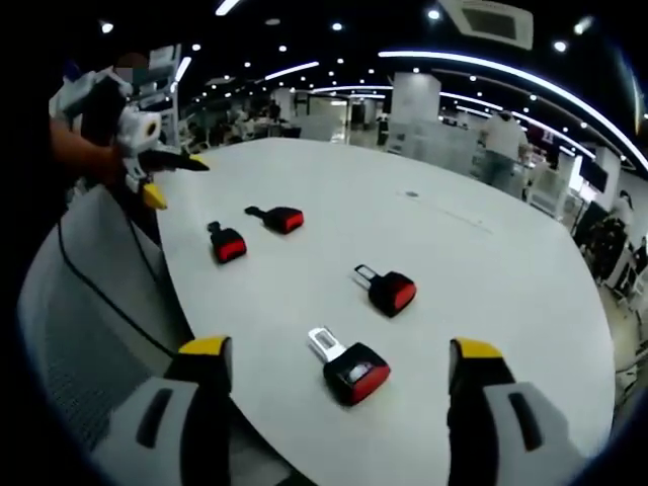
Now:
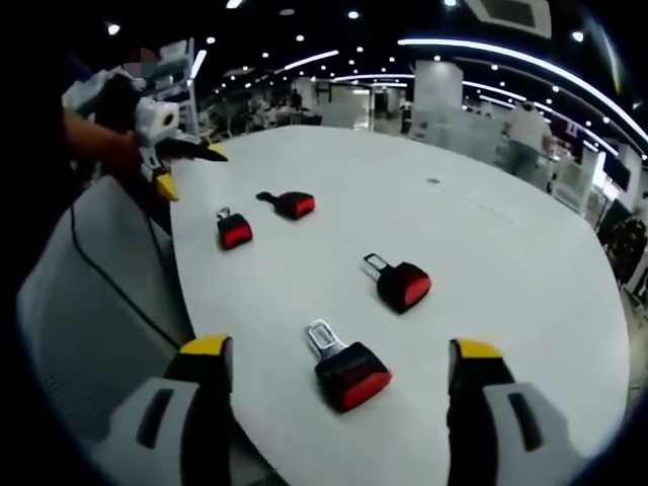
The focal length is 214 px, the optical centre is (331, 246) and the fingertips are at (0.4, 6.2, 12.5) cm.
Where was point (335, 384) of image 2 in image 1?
[342, 381]
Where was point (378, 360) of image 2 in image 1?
[378, 357]
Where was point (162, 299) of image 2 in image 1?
[156, 310]
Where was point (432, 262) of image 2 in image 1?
[416, 271]
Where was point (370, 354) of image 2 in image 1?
[371, 352]
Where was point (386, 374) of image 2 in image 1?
[386, 368]
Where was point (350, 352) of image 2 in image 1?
[353, 352]
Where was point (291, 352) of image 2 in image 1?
[295, 357]
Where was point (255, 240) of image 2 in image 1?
[249, 254]
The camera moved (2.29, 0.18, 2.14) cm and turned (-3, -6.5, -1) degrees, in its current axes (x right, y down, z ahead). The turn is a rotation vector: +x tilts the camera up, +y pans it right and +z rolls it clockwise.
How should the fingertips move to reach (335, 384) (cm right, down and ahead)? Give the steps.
Match in image 1: (342, 381)
Lens distortion: significant, but it mostly cancels in the depth
With the camera's turn undone = (342, 381) rotated by (3, 6.5, 1) degrees = (364, 368)
Disparity in x = 364 − 335 = 29 px
Pixels from centre = 364 − 331 = 33 px
Depth = (focal length × move right − pixels from centre × move ahead) / disparity = (214 × 2.29 − 33 × 2.14) / 29 = (490.06 − 70.62) / 29 = 419.44 / 29 = 14.5 cm
Right of the camera ≈ 0.4 cm
Down from the camera ≈ 11.0 cm
Offset = (right, down, depth) − fingertips = (0.4, 11.0, 14.5) − (0.4, 6.2, 12.5) = (0.0, 4.8, 2.0) cm
Between the fingers? no
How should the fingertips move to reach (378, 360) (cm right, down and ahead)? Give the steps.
Match in image 1: (378, 357)
Lens distortion: significant, but it mostly cancels in the depth
With the camera's turn undone = (378, 357) rotated by (3, 6.5, 1) degrees = (401, 347)
Disparity in x = 401 − 378 = 23 px
Pixels from centre = 401 − 331 = 70 px
Depth = (focal length × move right − pixels from centre × move ahead) / disparity = (214 × 2.29 − 70 × 2.14) / 23 = (490.06 − 149.8) / 23 = 340.26 / 23 = 14.8 cm
Right of the camera ≈ 3.7 cm
Down from the camera ≈ 9.0 cm
Offset = (right, down, depth) − fingertips = (3.7, 9.0, 14.8) − (0.4, 6.2, 12.5) = (3.3, 2.8, 2.3) cm
Between the fingers? no
